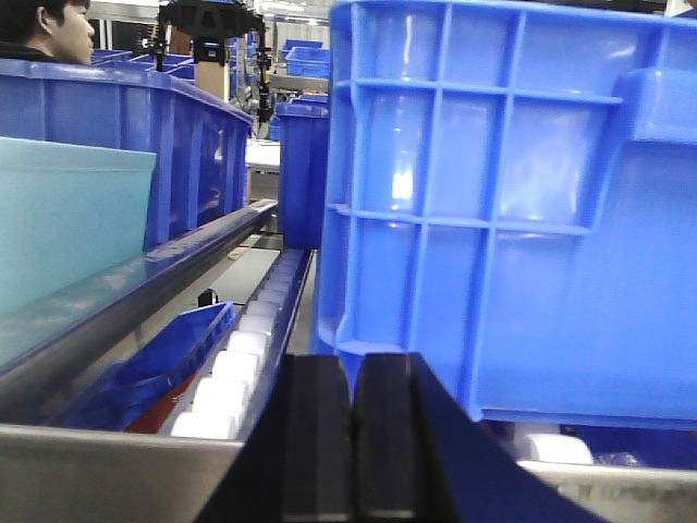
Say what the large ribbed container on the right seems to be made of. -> It seems to be made of hard, glossy plastic.
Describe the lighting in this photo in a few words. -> Bright, with glare on shiny surfaces.
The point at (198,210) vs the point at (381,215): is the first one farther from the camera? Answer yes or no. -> Yes
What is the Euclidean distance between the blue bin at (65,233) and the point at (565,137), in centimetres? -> ~30.6 cm
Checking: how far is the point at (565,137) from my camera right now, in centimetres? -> ~21.1 cm
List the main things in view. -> Several blue bins, a pale teal container, a row of white rollers, metal rails, dark gripper fingers and part of a person with dark hair are in view.
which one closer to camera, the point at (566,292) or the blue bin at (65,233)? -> The point at (566,292)
